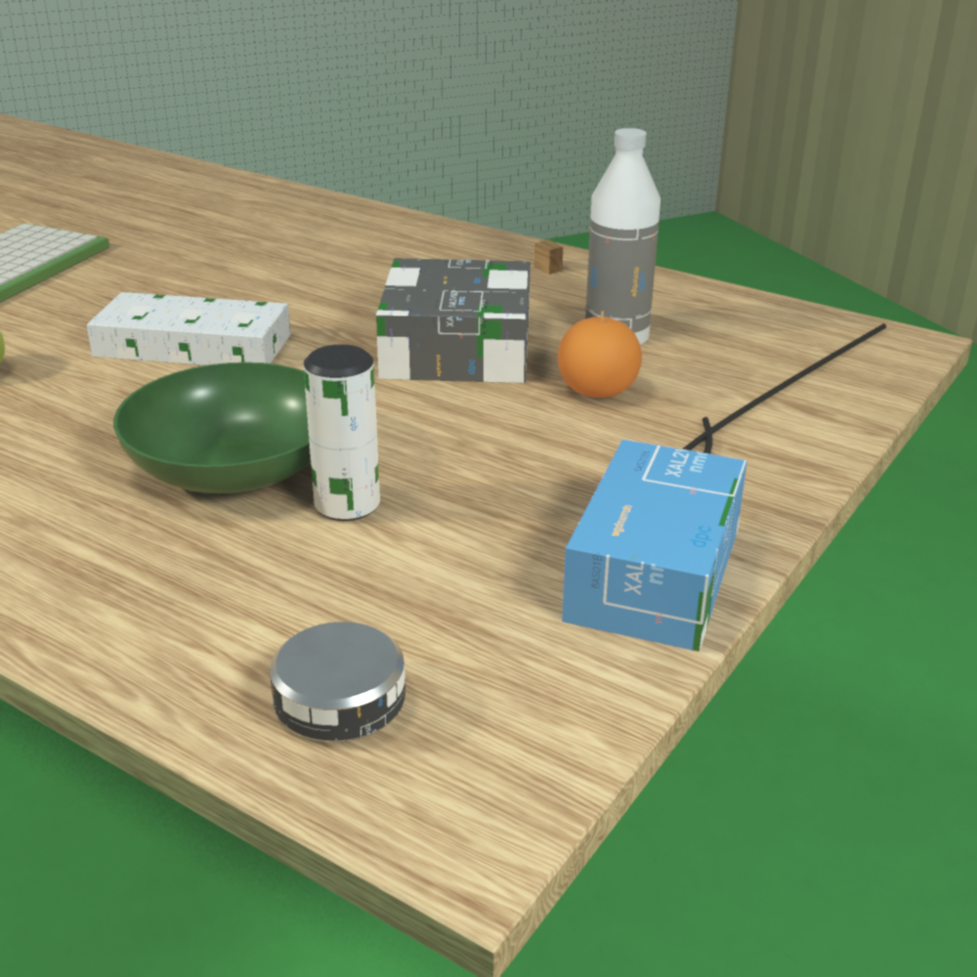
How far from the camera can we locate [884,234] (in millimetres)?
3590

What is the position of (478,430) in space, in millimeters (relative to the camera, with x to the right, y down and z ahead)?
(-9, -53, 1103)

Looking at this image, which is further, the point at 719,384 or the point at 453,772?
the point at 719,384

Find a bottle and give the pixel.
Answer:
(623, 237)

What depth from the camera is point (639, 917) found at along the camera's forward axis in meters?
1.711

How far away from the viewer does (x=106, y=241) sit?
1.483 metres

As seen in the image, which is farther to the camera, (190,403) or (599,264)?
(599,264)

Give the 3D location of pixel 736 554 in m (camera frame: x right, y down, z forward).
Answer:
(0.191, 0.051, 0.937)

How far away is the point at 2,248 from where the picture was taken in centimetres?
144.3

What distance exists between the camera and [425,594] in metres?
0.890

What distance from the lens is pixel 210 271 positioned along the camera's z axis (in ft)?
4.689

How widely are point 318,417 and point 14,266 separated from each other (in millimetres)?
655

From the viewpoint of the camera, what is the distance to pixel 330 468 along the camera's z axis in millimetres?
944

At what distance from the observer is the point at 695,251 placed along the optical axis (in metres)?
3.963

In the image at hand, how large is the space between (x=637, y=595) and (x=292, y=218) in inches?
37.07

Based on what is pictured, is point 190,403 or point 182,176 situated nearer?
point 190,403

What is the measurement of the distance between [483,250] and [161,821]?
100.7 centimetres

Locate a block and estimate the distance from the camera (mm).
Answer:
[548, 256], 1418 mm

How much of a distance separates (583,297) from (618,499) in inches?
21.14
